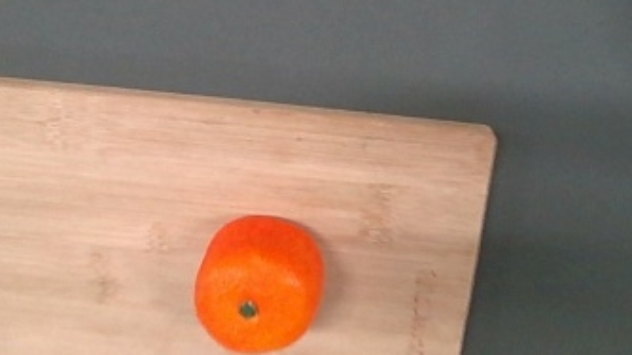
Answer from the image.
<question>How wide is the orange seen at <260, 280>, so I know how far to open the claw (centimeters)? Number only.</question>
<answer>6.5</answer>
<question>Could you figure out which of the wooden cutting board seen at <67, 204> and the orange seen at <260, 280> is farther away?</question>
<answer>wooden cutting board</answer>
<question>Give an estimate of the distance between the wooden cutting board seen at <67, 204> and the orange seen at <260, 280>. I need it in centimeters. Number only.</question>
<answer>13.2</answer>
